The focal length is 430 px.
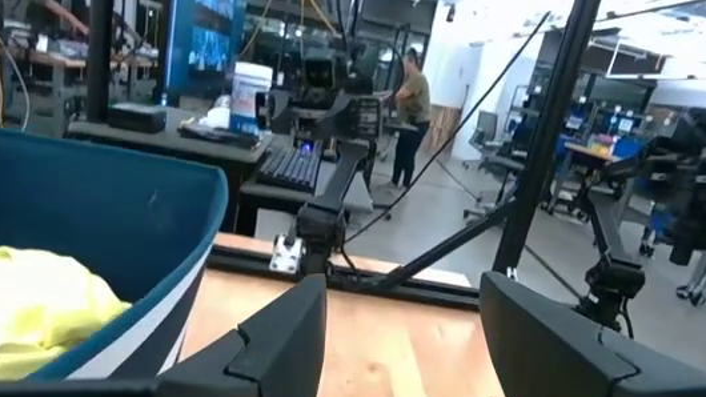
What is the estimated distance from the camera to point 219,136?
1.180m

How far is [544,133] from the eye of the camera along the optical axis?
2.514 ft

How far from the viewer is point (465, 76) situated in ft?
18.906

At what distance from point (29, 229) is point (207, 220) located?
0.189m

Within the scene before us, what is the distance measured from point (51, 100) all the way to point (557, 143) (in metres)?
4.693

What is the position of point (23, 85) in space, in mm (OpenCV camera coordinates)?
(-2957, -1007, 3914)

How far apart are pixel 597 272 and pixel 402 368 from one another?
0.481m

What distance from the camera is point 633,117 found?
5407 mm

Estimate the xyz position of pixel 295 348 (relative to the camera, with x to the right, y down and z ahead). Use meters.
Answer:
(-0.010, 0.026, 0.073)

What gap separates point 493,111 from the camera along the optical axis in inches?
223.74

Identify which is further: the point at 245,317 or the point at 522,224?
the point at 522,224

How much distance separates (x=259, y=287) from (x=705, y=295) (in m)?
4.303

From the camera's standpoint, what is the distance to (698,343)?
288.4 cm

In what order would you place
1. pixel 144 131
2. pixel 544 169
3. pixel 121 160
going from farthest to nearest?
pixel 144 131, pixel 544 169, pixel 121 160

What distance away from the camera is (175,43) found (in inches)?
39.84

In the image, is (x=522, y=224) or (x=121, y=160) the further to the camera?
(x=522, y=224)

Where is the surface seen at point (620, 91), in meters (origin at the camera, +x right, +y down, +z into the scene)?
(3.433, -1.375, 5.487)

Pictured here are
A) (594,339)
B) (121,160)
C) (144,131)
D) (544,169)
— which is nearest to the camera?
(594,339)

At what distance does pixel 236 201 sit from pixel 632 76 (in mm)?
5889

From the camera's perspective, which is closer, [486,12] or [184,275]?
[184,275]

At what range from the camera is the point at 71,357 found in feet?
0.544

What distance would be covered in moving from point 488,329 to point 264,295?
27.32 inches

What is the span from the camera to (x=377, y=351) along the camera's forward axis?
0.657 meters
